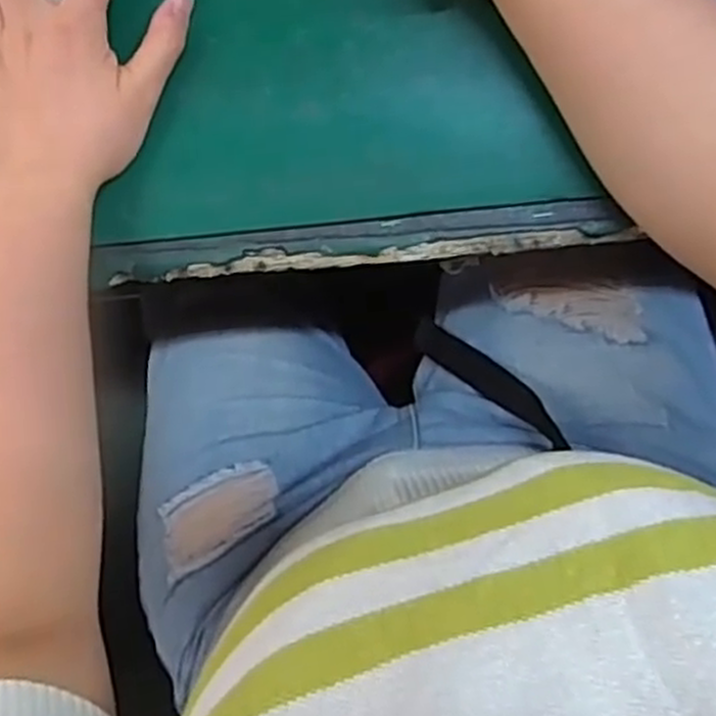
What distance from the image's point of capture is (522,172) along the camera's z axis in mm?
402

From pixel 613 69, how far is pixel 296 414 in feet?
1.092

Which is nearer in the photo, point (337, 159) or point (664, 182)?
point (664, 182)

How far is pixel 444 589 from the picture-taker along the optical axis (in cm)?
29.0

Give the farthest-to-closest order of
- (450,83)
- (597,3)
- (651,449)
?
(651,449) > (450,83) > (597,3)

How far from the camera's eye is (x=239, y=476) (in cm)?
56.3

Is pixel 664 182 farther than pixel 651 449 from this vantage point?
No

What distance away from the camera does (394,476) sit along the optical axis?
1.521 feet

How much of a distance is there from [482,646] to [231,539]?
0.298 m

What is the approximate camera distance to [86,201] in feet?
1.241

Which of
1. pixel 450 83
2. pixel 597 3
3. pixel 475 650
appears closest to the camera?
pixel 475 650

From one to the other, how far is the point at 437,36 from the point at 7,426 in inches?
10.66

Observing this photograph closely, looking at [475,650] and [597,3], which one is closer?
[475,650]

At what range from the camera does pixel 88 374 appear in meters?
0.391

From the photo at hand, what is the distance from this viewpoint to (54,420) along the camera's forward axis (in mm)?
363

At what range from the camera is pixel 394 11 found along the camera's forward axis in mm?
390

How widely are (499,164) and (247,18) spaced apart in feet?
0.486

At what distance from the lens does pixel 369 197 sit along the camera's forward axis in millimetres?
403

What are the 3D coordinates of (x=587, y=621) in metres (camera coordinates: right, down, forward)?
(0.069, 0.077, 0.272)

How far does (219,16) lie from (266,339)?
12.07 inches

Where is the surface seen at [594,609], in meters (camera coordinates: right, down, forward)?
(0.072, 0.074, 0.274)

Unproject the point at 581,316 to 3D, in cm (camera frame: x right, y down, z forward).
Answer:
(14.5, -3.2, 55.0)

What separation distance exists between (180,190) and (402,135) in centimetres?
11.6
